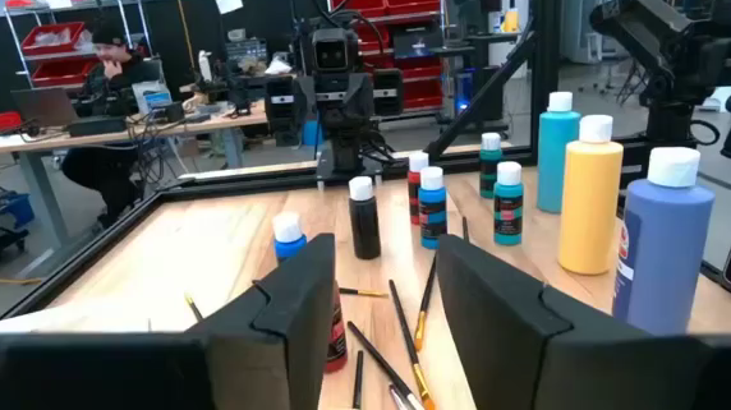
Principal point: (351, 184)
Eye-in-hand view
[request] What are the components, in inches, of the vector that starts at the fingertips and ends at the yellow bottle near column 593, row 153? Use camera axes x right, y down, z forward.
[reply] [8.6, -1.9, 11.0]
